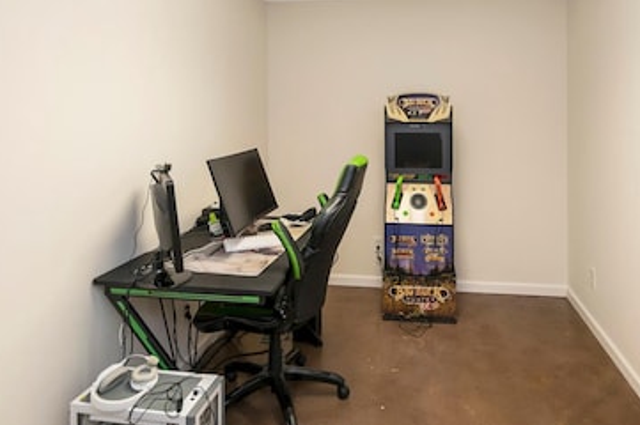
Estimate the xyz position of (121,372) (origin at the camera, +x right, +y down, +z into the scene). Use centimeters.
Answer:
(-72, 57, 179)

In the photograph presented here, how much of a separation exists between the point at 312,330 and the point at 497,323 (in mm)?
1325

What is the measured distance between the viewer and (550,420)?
2.17 m

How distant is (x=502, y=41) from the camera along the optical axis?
3.24 metres

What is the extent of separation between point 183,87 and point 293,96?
4.60 ft

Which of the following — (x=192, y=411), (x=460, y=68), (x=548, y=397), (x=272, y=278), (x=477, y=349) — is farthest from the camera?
(x=460, y=68)

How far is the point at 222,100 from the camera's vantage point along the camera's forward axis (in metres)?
2.95

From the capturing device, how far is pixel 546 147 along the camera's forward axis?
3.34m

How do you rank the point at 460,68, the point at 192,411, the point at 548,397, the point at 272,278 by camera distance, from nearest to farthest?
the point at 192,411 < the point at 272,278 < the point at 548,397 < the point at 460,68

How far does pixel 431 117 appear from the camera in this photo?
10.3 feet

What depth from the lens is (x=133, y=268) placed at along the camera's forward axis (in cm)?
203

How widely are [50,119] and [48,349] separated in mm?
830

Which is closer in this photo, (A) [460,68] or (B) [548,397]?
(B) [548,397]

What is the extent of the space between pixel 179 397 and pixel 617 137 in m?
2.55

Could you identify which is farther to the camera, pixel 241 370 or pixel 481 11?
pixel 481 11

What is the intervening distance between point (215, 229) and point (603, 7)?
8.83 feet

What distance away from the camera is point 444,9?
3.29m

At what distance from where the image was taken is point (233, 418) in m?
2.31

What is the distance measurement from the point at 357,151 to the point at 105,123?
7.11 feet

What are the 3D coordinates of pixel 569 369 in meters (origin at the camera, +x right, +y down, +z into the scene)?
(1.47, 0.89, 2.57)

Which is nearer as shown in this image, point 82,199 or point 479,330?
point 82,199

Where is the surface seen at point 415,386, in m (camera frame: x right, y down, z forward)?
(0.54, 0.92, 2.49)

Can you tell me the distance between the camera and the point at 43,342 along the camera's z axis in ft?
5.65
